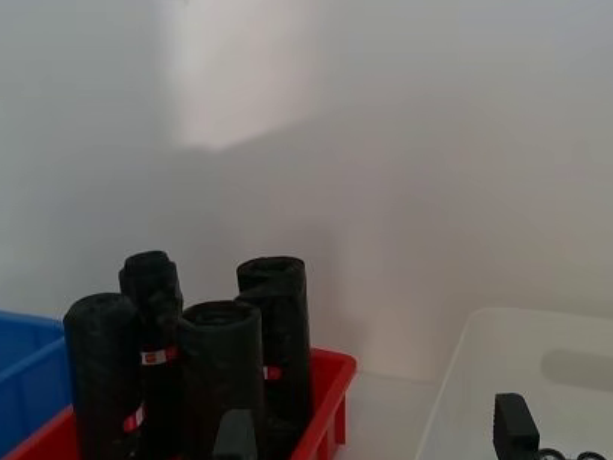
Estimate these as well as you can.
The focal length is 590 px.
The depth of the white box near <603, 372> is 0.43 m.
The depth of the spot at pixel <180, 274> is 0.63 m.
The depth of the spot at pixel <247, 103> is 0.55 m.
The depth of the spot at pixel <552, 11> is 0.43 m.
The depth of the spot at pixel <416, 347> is 0.55 m.
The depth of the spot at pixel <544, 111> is 0.45 m.
